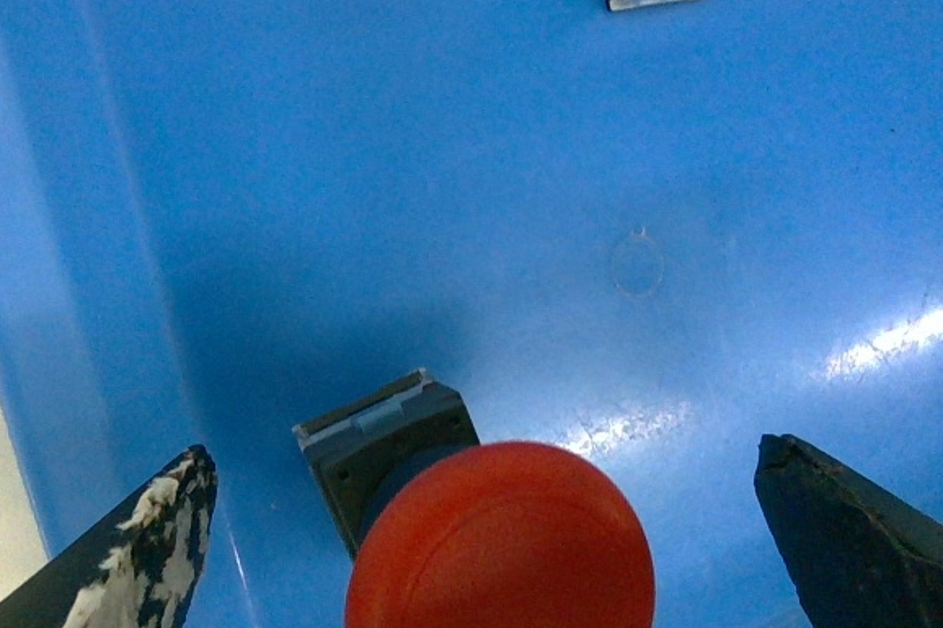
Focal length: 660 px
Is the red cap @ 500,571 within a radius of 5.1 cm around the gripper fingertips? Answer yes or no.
yes
